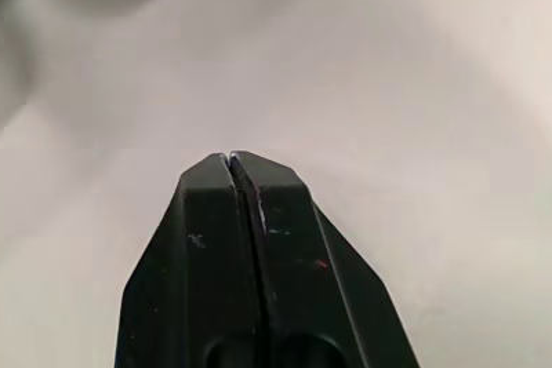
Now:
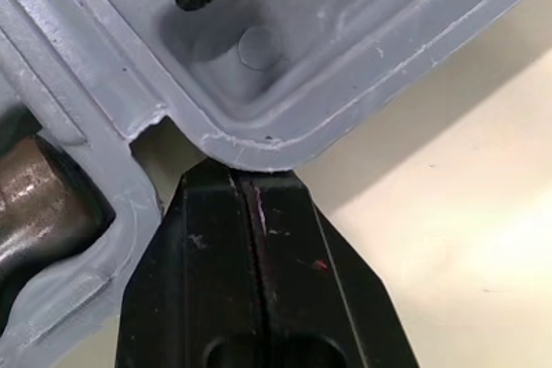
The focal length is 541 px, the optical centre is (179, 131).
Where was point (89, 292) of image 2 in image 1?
moved
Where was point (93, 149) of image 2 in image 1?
moved
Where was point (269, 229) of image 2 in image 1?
on the gripper
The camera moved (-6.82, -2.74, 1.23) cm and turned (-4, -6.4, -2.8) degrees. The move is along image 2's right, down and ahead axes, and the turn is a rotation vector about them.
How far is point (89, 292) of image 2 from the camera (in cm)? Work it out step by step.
Same point in image 1: it moved, so can't triangulate
Depth ≈ 8.2 cm
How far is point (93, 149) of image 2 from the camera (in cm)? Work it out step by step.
Same point in image 1: it moved, so can't triangulate
Depth ≈ 8.5 cm
